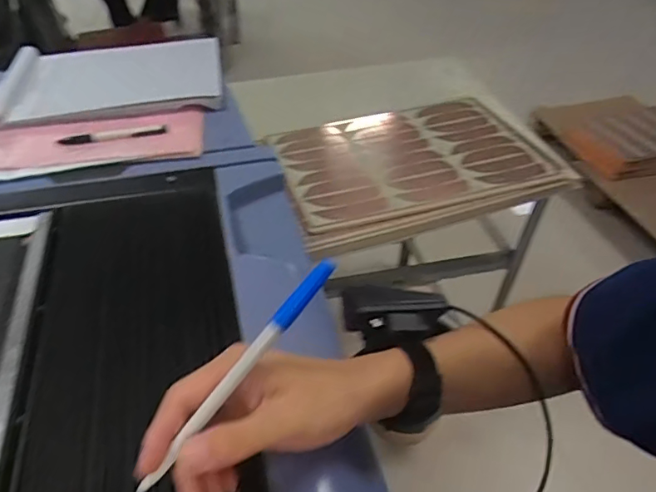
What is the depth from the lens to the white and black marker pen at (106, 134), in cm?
62.0
